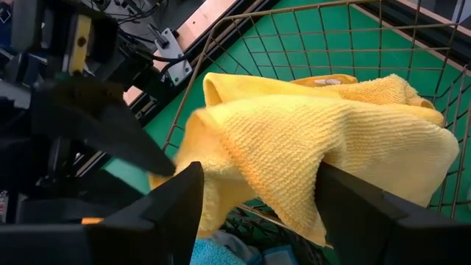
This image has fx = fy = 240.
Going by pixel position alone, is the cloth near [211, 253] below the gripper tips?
yep
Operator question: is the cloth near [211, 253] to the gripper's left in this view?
yep
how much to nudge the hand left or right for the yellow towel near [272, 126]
right by 5 mm
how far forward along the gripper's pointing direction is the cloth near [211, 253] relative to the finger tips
83 mm
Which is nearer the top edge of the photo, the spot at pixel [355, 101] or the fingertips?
the spot at pixel [355, 101]
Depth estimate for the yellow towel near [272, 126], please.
99 mm
